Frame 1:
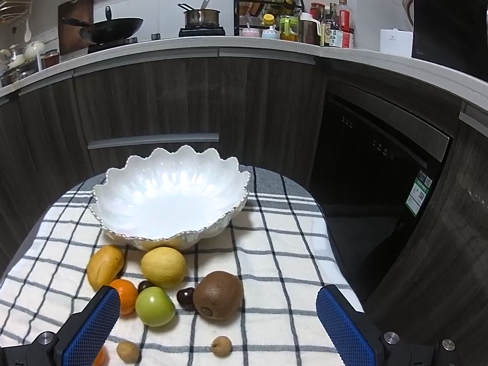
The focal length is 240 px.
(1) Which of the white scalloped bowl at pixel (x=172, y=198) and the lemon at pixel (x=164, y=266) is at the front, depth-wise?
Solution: The lemon.
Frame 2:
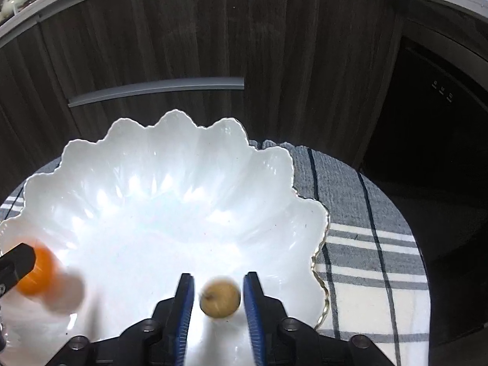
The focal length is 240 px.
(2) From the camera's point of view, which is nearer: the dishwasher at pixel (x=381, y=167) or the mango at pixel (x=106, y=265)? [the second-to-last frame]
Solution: The mango.
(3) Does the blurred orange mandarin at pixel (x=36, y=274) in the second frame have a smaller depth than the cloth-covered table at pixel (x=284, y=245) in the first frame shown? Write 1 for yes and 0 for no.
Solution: 1
